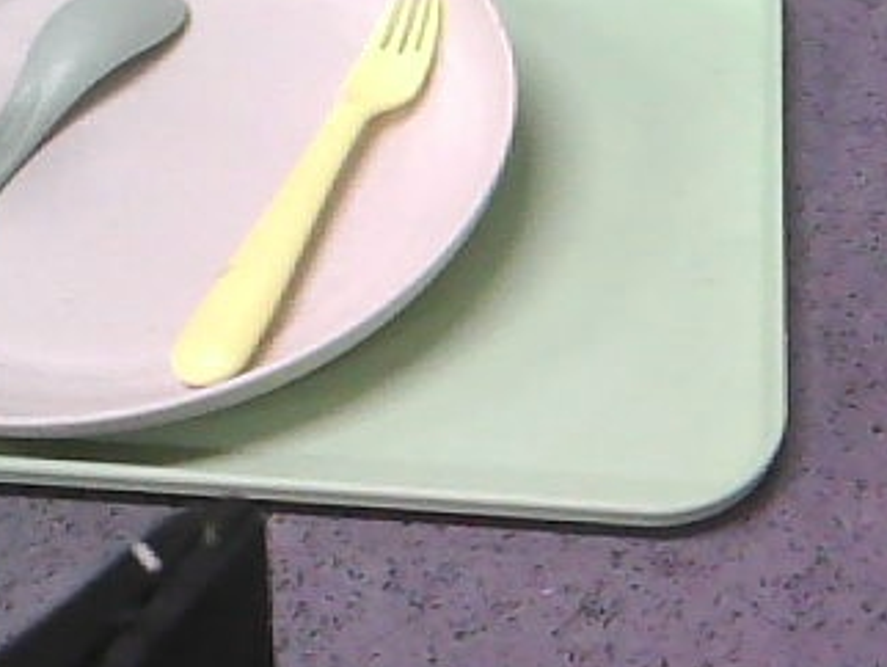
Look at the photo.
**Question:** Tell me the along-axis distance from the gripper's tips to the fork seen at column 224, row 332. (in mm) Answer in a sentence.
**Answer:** The remaining forward travel before the fingers are even with the fork seen at column 224, row 332 is 245 millimeters.

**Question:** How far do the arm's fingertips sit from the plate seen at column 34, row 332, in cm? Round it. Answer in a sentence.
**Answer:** The plate seen at column 34, row 332 sits 32 centimeters from the gripper's fingertips.

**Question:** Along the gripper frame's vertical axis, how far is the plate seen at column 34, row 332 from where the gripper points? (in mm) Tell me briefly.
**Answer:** You'd move 94 millimeters down.

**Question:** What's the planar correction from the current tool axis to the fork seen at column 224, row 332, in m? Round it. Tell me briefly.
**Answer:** Go 0.11 meters to the left and 0.09 meters down.

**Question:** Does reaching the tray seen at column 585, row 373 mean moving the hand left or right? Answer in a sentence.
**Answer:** The lateral correction needed for the tray seen at column 585, row 373 is to the left.

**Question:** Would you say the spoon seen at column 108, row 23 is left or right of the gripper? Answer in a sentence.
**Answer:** The spoon seen at column 108, row 23 lies to the gripper's left.

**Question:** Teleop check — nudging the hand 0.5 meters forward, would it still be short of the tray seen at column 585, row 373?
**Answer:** no

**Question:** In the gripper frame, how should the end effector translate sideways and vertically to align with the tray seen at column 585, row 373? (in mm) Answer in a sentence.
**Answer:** The gripper should go 14 millimeters to the left and 99 millimeters down.

